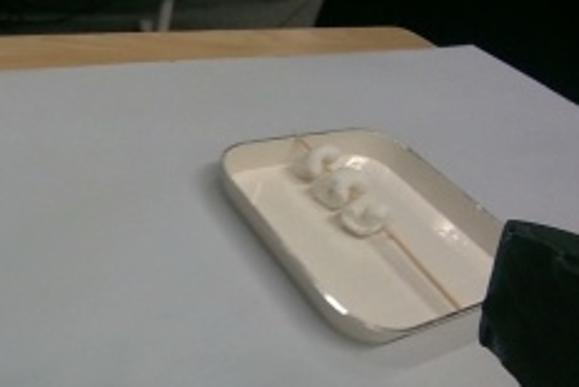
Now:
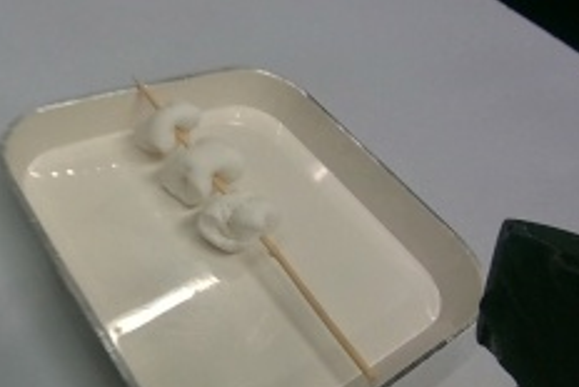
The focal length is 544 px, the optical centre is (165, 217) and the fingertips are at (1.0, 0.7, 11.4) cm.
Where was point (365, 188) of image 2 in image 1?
[449, 208]
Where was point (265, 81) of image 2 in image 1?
[377, 139]
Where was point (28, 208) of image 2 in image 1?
[241, 197]
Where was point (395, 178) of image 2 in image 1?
[471, 200]
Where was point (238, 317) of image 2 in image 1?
[368, 272]
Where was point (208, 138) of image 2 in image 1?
[344, 168]
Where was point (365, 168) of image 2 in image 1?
[449, 194]
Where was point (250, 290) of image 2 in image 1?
[375, 260]
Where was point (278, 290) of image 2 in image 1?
[394, 260]
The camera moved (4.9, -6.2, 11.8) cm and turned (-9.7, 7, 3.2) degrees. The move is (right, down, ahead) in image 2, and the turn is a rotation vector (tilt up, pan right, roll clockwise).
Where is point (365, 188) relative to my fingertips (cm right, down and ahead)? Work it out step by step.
Same point in image 1: (449, 208)
Lens distortion: small
With the camera's turn undone = (449, 208) rotated by (9.7, -7, -3.2) degrees = (370, 104)
Parallax in y = 104 - 188 = -84 px
Pixels from centre = 104 - 217 = -113 px
Depth = (focal length × move down - pixels from centre × move ahead) / parallax = (544 × (-6.2) - (-113) × 11.8) / (-84) = (-3372.8 - (-1333.4)) / (-84) = -2039.4 / (-84) = 24.3 cm
Right of the camera = (x - centre x) × depth / focal length = (365 - 165) × 24.3 / 544 = 8.9 cm
Down from the camera = (y - centre y) × depth / focal length = (188 - 217) × 24.3 / 544 = -1.3 cm
From the fingertips = (right, down, depth) - fingertips = (8.9, -1.3, 24.3) - (1.0, 0.7, 11.4) = (7.9, -2.0, 12.9) cm
Between the fingers? no
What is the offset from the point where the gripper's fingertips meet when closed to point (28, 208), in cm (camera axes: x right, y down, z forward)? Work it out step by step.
Same point in image 1: (241, 197)
Lens distortion: small
With the camera's turn undone = (241, 197) rotated by (9.7, -7, -3.2) degrees = (171, 101)
Parallax in x = 171 - 28 = 143 px
Pixels from centre = 171 - 165 = 6 px
Depth = (focal length × move right - pixels from centre × move ahead) / parallax = (544 × 4.9 - 6 × 11.8) / 143 = (2665.6 - 70.8) / 143 = 2594.8 / 143 = 18.1 cm
Right of the camera = (x - centre x) × depth / focal length = (28 - 165) × 18.1 / 544 = -4.6 cm
Down from the camera = (y - centre y) × depth / focal length = (208 - 217) × 18.1 / 544 = -0.3 cm
From the fingertips = (right, down, depth) - fingertips = (-4.6, -0.3, 18.1) - (1.0, 0.7, 11.4) = (-5.6, -1.0, 6.7) cm
Between the fingers? no
